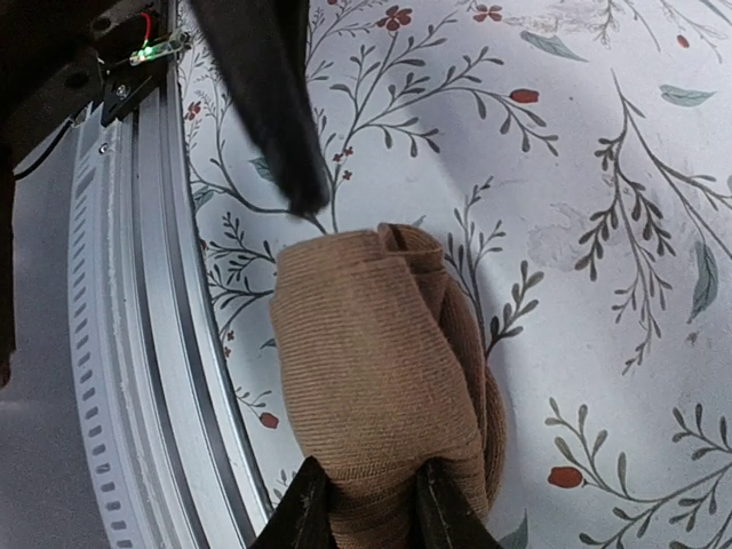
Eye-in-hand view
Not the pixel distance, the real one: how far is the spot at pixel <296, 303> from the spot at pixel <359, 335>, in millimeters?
18
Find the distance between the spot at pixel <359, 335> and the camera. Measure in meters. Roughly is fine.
0.08
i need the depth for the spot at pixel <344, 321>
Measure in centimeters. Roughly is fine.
8
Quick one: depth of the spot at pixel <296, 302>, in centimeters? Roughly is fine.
9
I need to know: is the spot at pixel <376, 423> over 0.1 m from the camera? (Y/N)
N
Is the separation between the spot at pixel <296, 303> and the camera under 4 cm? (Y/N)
N
